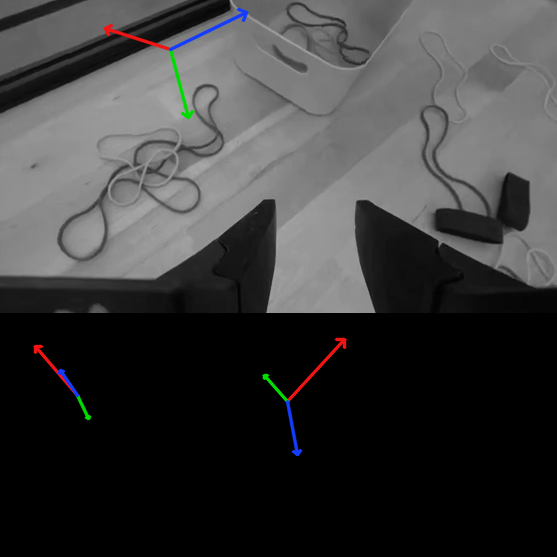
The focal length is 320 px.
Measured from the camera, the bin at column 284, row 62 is thirty centimetres away.
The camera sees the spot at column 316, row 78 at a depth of twenty-nine centimetres.
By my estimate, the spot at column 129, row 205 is twenty-six centimetres from the camera.
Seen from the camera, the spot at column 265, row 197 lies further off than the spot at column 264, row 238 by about twenty-one centimetres.
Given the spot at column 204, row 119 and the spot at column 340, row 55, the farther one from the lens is the spot at column 340, row 55.
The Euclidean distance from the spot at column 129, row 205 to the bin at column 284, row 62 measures nineteen centimetres.
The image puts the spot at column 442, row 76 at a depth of thirty-nine centimetres.
